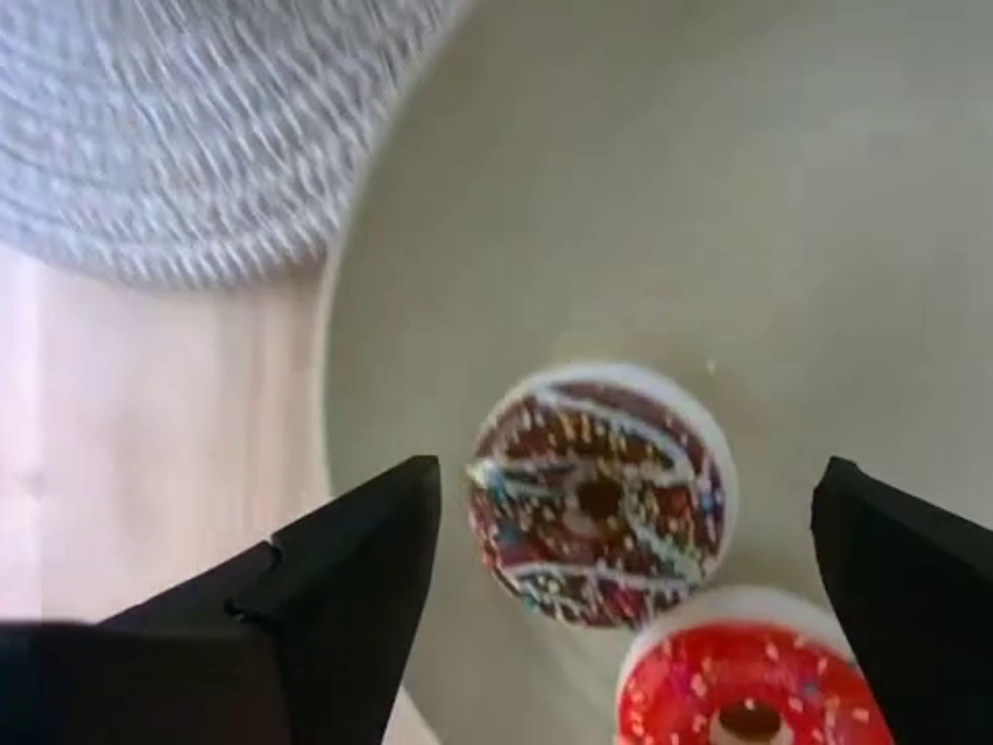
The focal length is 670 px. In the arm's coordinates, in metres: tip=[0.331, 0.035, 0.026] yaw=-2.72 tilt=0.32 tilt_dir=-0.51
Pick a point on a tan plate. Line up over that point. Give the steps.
Tan plate: at (944, 247)
Where the gripper would land: (642, 486)
Gap right in the picture ≈ 0.051 m
Gap up in the picture ≈ 0.041 m
Picture right, in the arm's axes = (cos(yaw), sin(yaw)) = (cos(-2.72), sin(-2.72)) = (-0.912, -0.409)
Picture up, in the arm's axes = (-sin(yaw), cos(yaw)) = (0.409, -0.912)
Move = gap right · picture right + gap up · picture up = 0.051 · (-0.912, -0.409) + 0.041 · (0.409, -0.912) = (-0.030, -0.058) m
Goal = tip + move = (0.331, 0.035) + (-0.030, -0.058) = (0.301, -0.023) m
Distance to move = √((-0.030)² + (-0.058)²) = 0.065 m
Lined up to begin with (within 0.02 m)? 0.065 ≥ 0.02, so no
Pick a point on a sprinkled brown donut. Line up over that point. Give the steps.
Sprinkled brown donut: at (596, 497)
Where the gripper would land: (642, 486)
Gap right in the picture ≈ -0.009 m
Gap up in the picture ≈ -0.003 m
Picture right, in the arm's axes = (cos(yaw), sin(yaw)) = (cos(-2.72), sin(-2.72)) = (-0.912, -0.409)
Picture up, in the arm's axes = (-sin(yaw), cos(yaw)) = (0.409, -0.912)
Move = gap right · picture right + gap up · picture up = -0.009 · (-0.912, -0.409) + (-0.003) · (0.409, -0.912) = (0.007, 0.006) m
Goal = tip + move = (0.331, 0.035) + (0.007, 0.006) = (0.338, 0.041) m
Distance to move = √(0.007² + 0.006²) = 0.009 m
Lined up to begin with (within 0.02 m)? 0.009 < 0.02, so yes
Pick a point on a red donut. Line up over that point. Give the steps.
Red donut: at (749, 694)
Where the gripper would land: (642, 486)
Gap right in the picture ≈ 0.019 m
Gap up in the picture ≈ -0.039 m
Picture right, in the arm's axes = (cos(yaw), sin(yaw)) = (cos(-2.72), sin(-2.72)) = (-0.912, -0.409)
Picture up, in the arm's axes = (-sin(yaw), cos(yaw)) = (0.409, -0.912)
Move = gap right · picture right + gap up · picture up = 0.019 · (-0.912, -0.409) + (-0.039) · (0.409, -0.912) = (-0.033, 0.028) m
Goal = tip + move = (0.331, 0.035) + (-0.033, 0.028) = (0.298, 0.063) m
Distance to move = √((-0.033)² + 0.028²) = 0.043 m
Lined up to begin with (within 0.02 m)? 0.043 ≥ 0.02, so no
